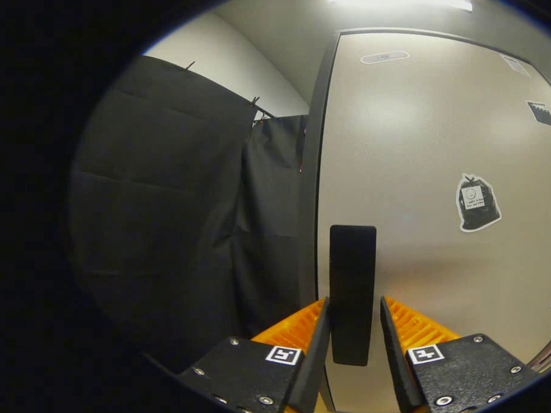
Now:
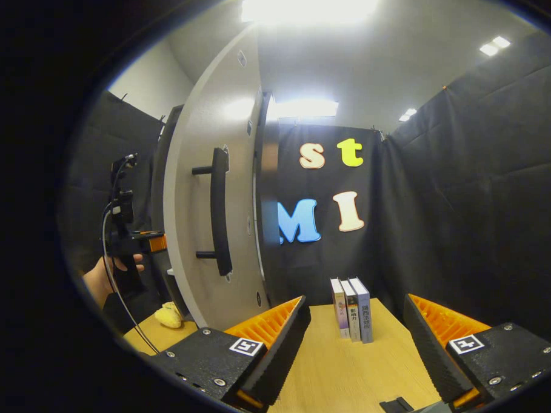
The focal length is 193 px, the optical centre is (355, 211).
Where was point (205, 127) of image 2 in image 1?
moved
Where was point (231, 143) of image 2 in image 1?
moved
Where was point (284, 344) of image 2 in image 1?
on the gripper
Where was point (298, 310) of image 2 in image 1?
on the gripper
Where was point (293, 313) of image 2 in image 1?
on the gripper
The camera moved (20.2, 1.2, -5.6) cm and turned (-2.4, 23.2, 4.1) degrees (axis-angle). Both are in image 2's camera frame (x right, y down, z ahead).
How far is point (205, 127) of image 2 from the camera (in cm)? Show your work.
Match in image 1: it moved, so can't triangulate
Depth by eye ≈ 6.2 cm
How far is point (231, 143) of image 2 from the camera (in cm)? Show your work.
Match in image 1: it moved, so can't triangulate
Depth by eye ≈ 9.9 cm
